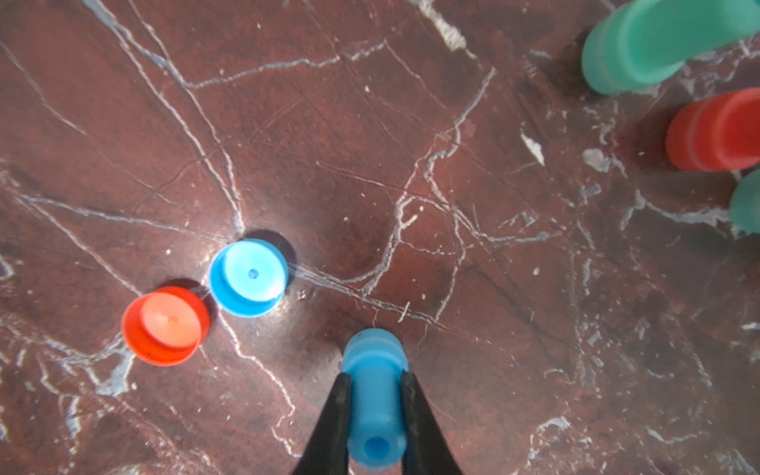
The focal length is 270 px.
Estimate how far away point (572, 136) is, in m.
0.105
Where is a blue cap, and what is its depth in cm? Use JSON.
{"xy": [249, 266], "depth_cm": 10.0}
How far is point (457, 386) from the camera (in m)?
0.121
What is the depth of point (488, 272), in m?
0.112
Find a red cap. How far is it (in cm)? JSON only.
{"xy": [164, 320], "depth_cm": 10.0}
